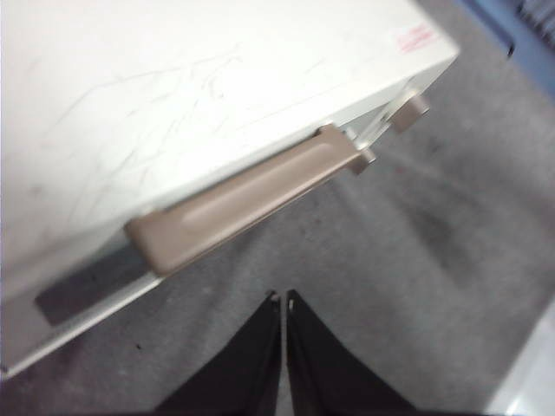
Work out how far the handle at pixel (x=252, y=195) is from pixel (x=428, y=182). [inches] Tell me briefly.
A straight line from the handle at pixel (x=252, y=195) to pixel (x=428, y=182) would be 15.9 inches long.
Work out how far pixel (x=415, y=269) is from pixel (x=312, y=86). [inches] Tell me briefly.
A straight line from pixel (x=415, y=269) to pixel (x=312, y=86) would be 12.0 inches long.
Work out how far pixel (x=248, y=45) is from pixel (x=113, y=228). [inches] Tell me briefly.
A straight line from pixel (x=248, y=45) to pixel (x=113, y=228) would be 5.0 inches long.
Work out how far pixel (x=230, y=317) is from pixel (x=370, y=281). [inches] Tell me briefly.
A straight line from pixel (x=230, y=317) to pixel (x=370, y=281) would be 6.4 inches long.
